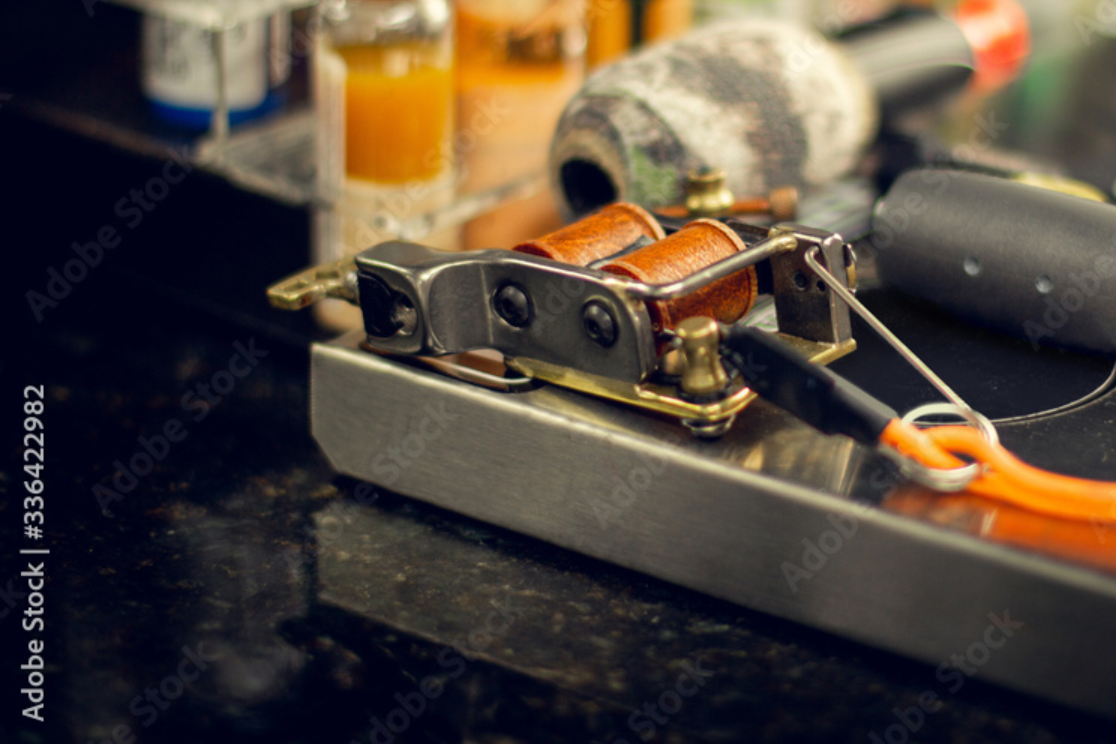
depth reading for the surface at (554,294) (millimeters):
523
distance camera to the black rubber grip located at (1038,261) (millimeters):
558
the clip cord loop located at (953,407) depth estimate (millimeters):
521
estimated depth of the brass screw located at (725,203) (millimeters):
581
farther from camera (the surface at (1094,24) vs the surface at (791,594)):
surface at (1094,24)
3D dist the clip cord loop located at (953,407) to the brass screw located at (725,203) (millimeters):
88
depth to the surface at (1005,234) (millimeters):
565
